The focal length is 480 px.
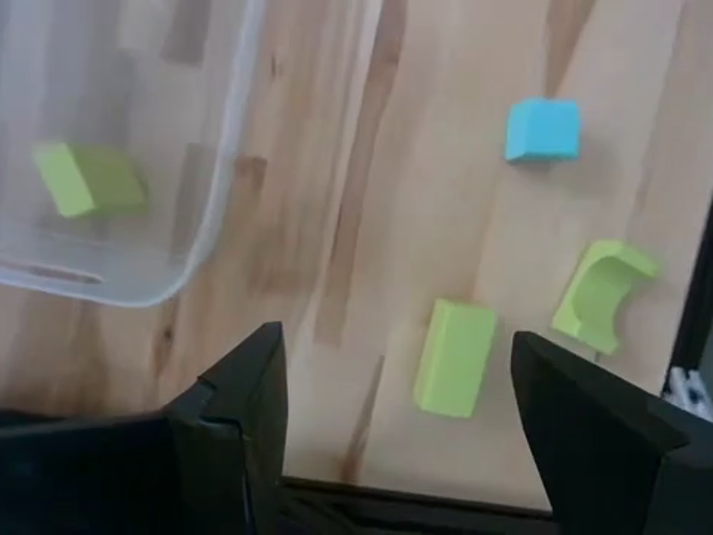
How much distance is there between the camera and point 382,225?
0.882 ft

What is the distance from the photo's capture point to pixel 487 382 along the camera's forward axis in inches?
11.16

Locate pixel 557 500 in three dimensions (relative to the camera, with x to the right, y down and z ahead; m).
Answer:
(0.036, 0.042, 0.083)

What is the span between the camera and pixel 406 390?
281mm

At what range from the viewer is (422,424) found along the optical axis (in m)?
0.28

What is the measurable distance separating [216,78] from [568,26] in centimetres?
19.5

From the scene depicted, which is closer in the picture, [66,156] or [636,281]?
[66,156]

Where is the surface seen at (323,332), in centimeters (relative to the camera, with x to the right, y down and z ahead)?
(-1.8, 3.7, 27.4)

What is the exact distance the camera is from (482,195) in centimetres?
27.0

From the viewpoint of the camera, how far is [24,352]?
0.877 ft

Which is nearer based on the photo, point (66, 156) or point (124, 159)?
point (66, 156)

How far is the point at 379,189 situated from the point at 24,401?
224mm

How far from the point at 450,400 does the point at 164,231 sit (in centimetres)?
18.2

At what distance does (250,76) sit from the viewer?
259 mm

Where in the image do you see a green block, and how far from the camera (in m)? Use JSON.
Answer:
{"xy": [89, 179], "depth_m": 0.238}

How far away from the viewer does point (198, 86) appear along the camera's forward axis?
259 millimetres

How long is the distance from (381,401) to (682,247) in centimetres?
20.6

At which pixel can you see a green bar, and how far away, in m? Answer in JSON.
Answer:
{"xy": [453, 357], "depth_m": 0.265}
